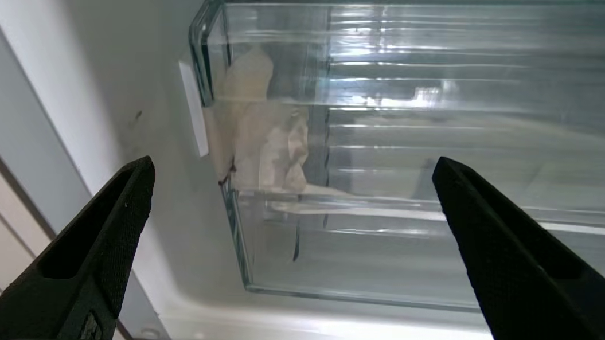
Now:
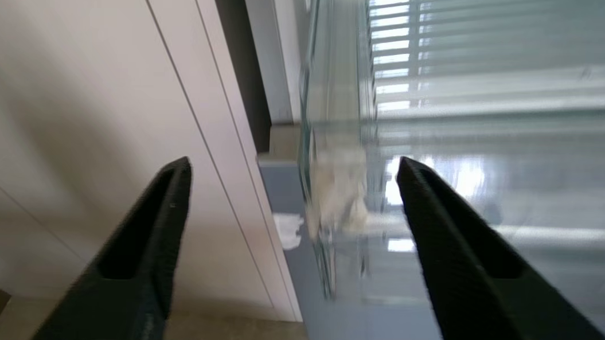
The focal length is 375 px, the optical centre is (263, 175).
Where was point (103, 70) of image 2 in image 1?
out of view
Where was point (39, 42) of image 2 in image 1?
out of view
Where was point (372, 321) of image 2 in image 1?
out of view
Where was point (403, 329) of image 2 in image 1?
out of view
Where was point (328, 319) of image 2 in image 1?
out of view
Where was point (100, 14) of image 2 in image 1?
out of view
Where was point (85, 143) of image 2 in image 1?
out of view
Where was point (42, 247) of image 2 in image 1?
out of view
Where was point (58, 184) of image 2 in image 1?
out of view
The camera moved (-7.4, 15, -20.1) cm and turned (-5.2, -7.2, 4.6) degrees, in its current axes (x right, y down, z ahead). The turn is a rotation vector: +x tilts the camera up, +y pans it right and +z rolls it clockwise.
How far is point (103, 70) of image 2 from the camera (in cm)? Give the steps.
Same point in image 1: out of view, so can't triangulate
Depth ≈ 45.2 cm
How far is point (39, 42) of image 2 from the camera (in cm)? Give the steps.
Same point in image 1: out of view, so can't triangulate
Depth ≈ 43.2 cm
